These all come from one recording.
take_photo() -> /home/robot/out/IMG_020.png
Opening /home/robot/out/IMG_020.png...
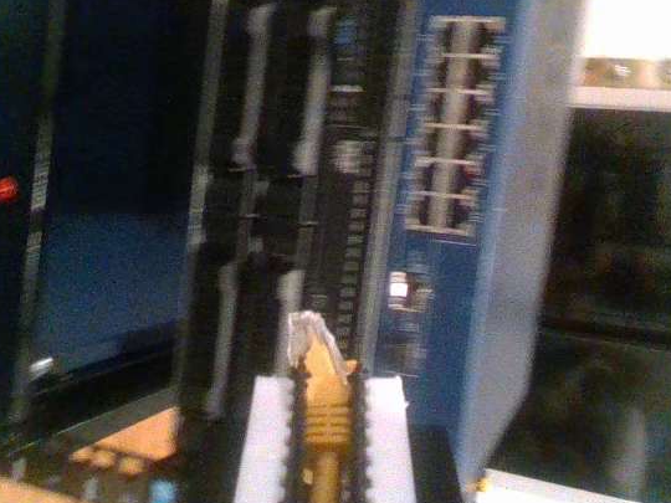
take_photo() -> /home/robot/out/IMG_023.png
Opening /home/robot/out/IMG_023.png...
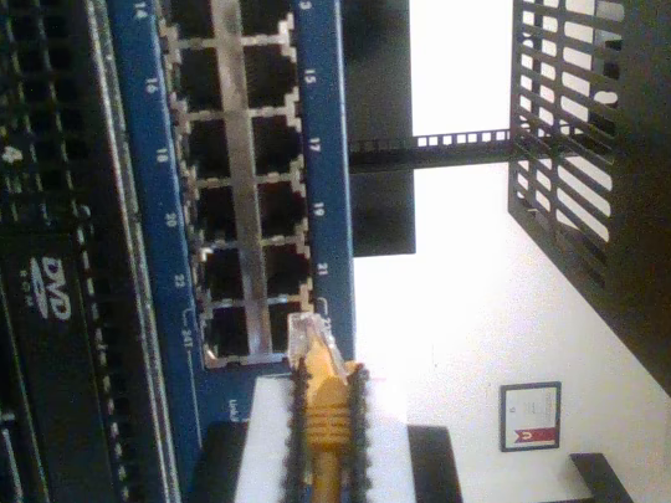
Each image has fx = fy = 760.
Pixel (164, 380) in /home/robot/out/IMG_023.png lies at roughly 17.6 centimetres from the camera.
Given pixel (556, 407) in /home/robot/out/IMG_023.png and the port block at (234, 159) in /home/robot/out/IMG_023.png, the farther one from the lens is pixel (556, 407) in /home/robot/out/IMG_023.png.
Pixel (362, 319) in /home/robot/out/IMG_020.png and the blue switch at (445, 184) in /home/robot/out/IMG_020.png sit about 6.7 centimetres from each other.
